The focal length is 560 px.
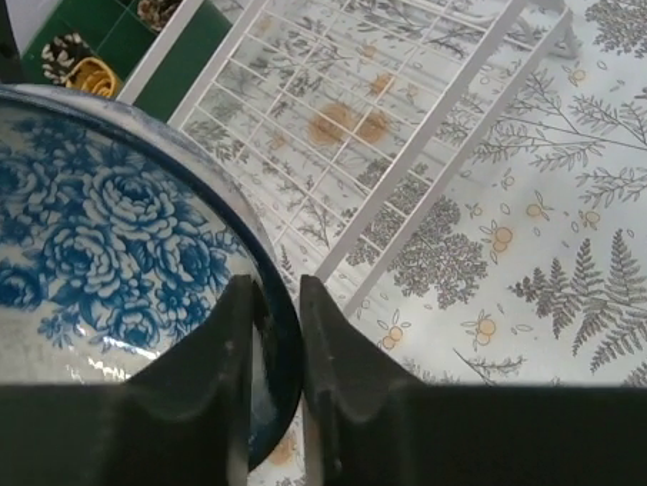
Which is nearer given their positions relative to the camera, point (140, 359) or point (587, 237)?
point (140, 359)

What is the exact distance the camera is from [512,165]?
379mm

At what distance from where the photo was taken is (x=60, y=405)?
33mm

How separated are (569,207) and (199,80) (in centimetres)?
31.9

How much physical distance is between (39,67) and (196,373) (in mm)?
690

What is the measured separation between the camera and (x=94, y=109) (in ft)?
0.37

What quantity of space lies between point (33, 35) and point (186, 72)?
275mm

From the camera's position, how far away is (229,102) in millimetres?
545

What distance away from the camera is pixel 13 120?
131 mm

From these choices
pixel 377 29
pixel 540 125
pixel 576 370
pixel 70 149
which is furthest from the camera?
pixel 377 29

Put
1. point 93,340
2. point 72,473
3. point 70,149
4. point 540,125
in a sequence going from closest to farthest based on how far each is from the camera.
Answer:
point 72,473, point 70,149, point 93,340, point 540,125

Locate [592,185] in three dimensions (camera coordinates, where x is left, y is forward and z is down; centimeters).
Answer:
(-16.3, 35.0, -3.6)

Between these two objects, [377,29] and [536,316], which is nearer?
[536,316]

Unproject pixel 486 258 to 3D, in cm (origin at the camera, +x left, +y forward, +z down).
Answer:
(-10.4, 37.0, 0.9)

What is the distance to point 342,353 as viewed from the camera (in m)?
0.09

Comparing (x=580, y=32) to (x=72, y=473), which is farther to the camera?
(x=580, y=32)

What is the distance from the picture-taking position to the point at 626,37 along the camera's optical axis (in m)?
0.36

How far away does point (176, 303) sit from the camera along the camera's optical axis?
161mm

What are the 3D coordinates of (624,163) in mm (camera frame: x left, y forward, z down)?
(-180, 344, -48)

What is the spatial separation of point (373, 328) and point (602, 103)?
0.21 m

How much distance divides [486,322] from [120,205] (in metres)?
0.27

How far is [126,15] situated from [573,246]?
19.33 inches

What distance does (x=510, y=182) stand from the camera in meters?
0.38
